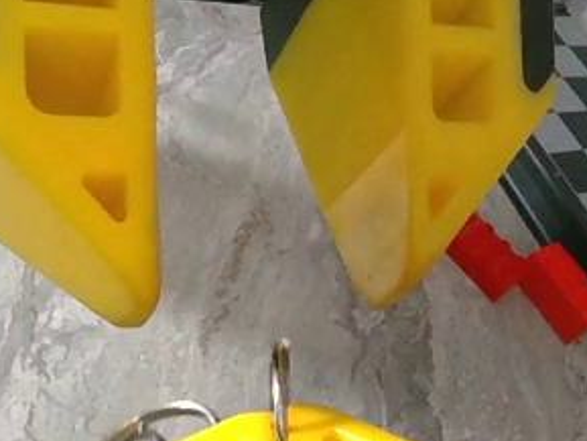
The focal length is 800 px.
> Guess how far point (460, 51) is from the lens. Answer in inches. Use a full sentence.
Point (460, 51) is at a depth of 4.4 inches.
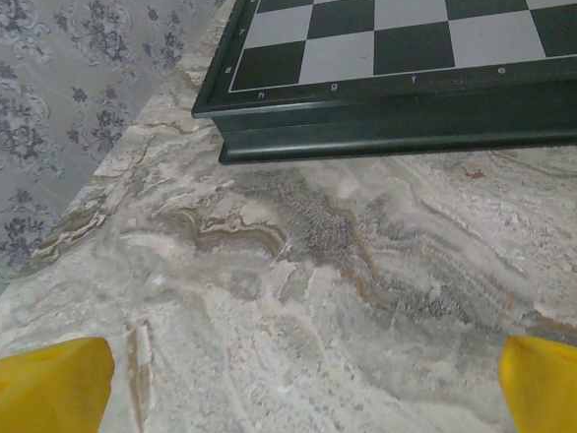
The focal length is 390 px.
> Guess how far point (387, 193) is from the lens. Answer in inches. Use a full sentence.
Point (387, 193) is at a depth of 8.0 inches.
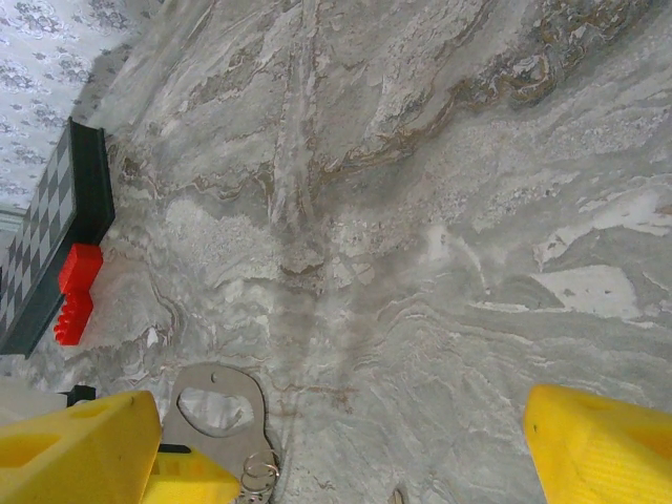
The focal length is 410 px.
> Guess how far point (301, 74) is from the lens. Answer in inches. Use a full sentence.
Point (301, 74) is at a depth of 11.7 inches.
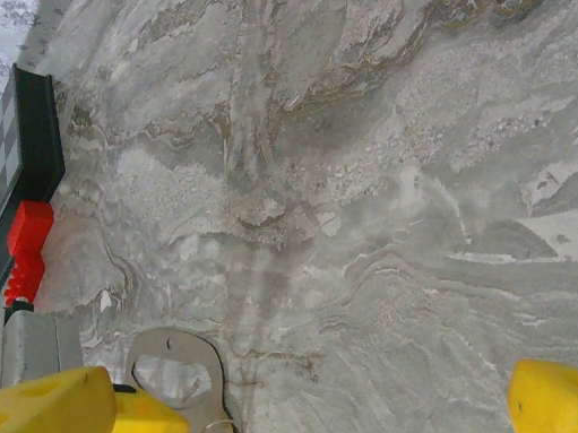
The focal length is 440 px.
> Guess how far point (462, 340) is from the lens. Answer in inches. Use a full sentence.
Point (462, 340) is at a depth of 6.5 inches.
